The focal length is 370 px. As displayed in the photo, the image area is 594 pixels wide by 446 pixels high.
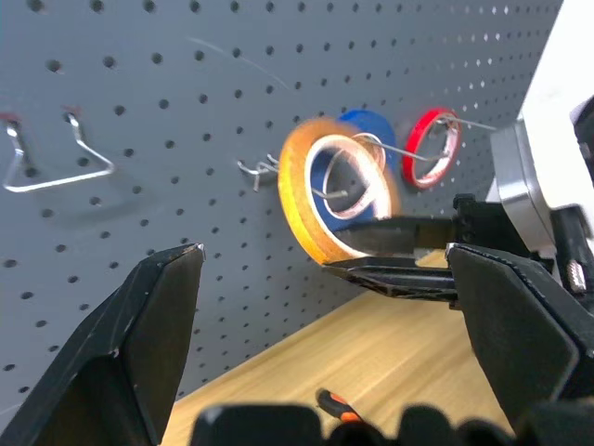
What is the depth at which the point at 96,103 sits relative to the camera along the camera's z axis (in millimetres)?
192

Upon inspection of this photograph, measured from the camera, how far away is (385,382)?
0.363 meters

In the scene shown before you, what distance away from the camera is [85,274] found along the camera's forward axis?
22.8cm

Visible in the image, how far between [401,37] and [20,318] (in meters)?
0.343

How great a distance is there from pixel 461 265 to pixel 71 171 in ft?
0.651

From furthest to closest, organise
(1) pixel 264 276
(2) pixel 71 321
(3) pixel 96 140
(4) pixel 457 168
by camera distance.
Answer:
(4) pixel 457 168 → (1) pixel 264 276 → (2) pixel 71 321 → (3) pixel 96 140

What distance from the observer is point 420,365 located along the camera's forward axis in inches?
15.01

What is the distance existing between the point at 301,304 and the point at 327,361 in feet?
0.212

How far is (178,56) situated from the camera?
207mm

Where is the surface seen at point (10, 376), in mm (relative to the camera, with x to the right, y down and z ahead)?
(-180, 96, 226)

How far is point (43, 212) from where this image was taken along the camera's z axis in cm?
19.8

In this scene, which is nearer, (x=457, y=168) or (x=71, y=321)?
(x=71, y=321)

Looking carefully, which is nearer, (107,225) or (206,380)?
(107,225)

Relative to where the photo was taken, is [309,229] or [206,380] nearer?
[309,229]

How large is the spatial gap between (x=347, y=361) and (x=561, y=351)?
0.337 metres

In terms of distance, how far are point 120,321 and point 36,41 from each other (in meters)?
0.169

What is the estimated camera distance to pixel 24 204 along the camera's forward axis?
0.190 meters

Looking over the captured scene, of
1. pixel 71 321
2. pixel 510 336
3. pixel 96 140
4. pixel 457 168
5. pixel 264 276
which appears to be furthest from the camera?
pixel 457 168

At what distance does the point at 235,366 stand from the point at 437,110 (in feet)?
1.082

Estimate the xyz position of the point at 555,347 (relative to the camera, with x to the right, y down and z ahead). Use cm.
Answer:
(4.6, 2.2, 6.5)

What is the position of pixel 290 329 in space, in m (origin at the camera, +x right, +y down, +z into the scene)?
(-0.006, 0.112, 0.391)

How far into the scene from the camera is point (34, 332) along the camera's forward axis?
0.224m

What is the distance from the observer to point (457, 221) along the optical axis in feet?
0.773
